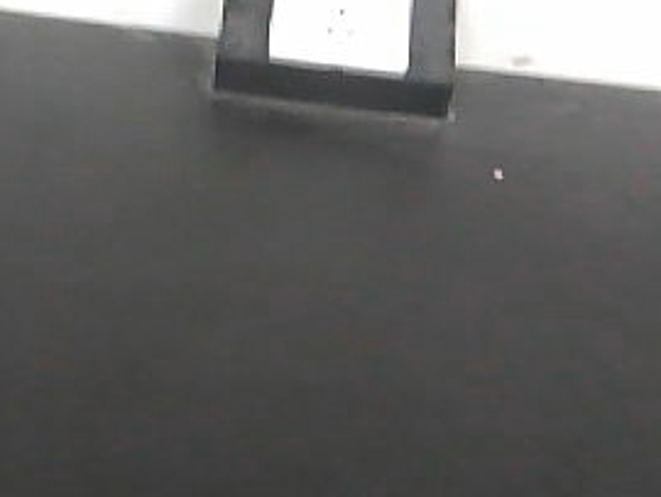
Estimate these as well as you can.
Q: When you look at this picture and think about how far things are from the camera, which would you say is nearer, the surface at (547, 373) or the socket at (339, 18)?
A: the surface at (547, 373)
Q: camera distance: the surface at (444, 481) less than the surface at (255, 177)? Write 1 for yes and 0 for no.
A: 1
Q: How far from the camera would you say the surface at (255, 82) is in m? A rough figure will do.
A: approximately 0.76 m
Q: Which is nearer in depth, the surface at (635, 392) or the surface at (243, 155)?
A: the surface at (635, 392)
